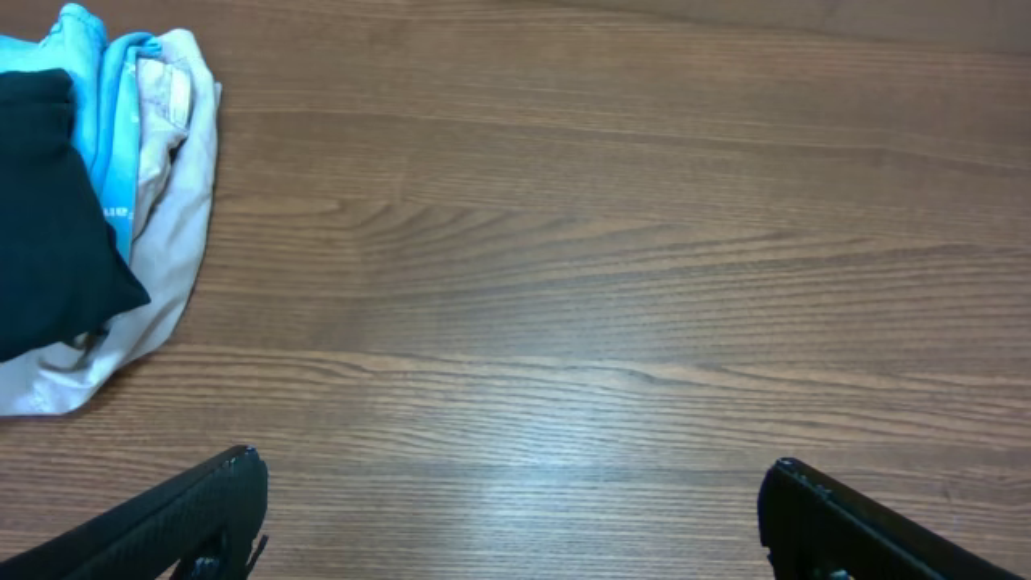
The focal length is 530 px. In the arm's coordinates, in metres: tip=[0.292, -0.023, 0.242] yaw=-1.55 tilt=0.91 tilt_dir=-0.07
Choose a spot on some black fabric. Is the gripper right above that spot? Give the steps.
Black fabric: pixel (70, 284)
Going straight down, the gripper lands at: (465, 522)
Gap right in the image: about -0.202 m
Gap up in the image: about 0.100 m
Image right, in the arm's axes = (cos(yaw), sin(yaw)) = (cos(-1.55), sin(-1.55)) = (0.021, -1.000)
Image up, in the arm's axes = (-sin(yaw), cos(yaw)) = (1.000, 0.021)
Move = gap right * image right + gap up * image up = -0.202 * (0.021, -1.000) + 0.100 * (1.000, 0.021) = (0.096, 0.204) m
Target = tip + move = (0.292, -0.023) + (0.096, 0.204) = (0.388, 0.181) m
Distance to move = sqrt(0.096^2 + 0.204^2) = 0.225 m
Lined up (within 0.02 m)? 0.225 >= 0.02, so no
